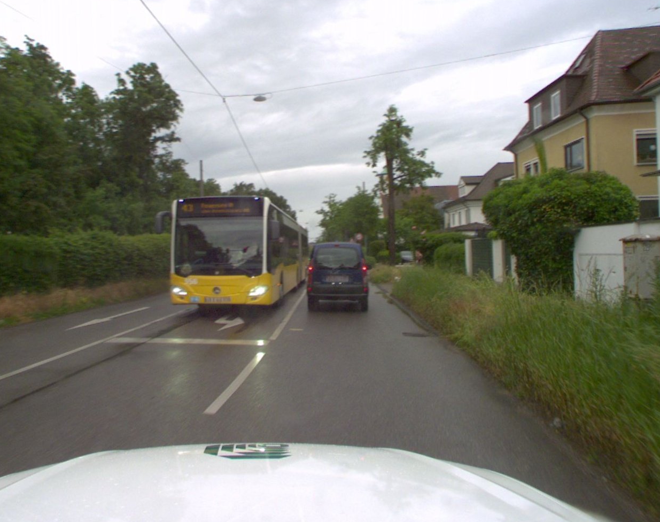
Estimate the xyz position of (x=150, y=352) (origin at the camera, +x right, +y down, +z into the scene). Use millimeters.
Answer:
(-2658, 1325, 7306)

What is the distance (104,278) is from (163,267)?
225 inches

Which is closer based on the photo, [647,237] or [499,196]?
[647,237]

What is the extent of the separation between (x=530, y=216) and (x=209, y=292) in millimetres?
8477

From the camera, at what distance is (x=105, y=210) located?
29671 millimetres

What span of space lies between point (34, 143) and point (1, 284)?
1858 cm

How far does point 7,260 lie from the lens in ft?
38.0

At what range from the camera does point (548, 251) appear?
14.7 meters

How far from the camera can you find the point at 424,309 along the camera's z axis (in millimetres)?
12363

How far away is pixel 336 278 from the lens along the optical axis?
13.3 m

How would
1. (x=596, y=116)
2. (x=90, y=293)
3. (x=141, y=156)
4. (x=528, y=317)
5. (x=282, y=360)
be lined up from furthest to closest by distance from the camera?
(x=141, y=156) → (x=596, y=116) → (x=90, y=293) → (x=282, y=360) → (x=528, y=317)

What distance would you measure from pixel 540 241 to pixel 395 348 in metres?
8.03

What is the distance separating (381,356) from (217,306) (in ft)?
19.2

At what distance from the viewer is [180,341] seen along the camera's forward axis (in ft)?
27.6

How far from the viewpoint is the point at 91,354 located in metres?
7.16

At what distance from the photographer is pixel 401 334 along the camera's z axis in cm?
958

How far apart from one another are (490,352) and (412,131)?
23.1 meters

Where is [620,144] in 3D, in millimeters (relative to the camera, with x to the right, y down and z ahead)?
(12992, -5328, 26492)

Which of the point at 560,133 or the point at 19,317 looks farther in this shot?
the point at 560,133

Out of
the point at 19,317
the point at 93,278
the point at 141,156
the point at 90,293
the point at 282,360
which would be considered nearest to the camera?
the point at 282,360

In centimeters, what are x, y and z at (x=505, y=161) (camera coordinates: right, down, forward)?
(1708, -997, 5609)

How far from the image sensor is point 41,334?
934cm
